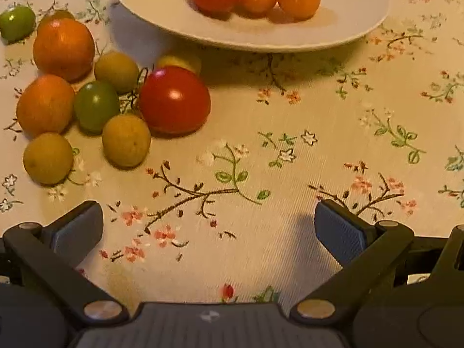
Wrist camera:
[request] How far is the green fruit at (96, 102) from where the picture was taken?
a. 0.190 metres
b. 0.282 metres
[reply] a
[request] Tell me if the red tomato at (175, 102) would slide into a 0.051 metres opening without touching the sides.
a. Yes
b. No
[reply] a
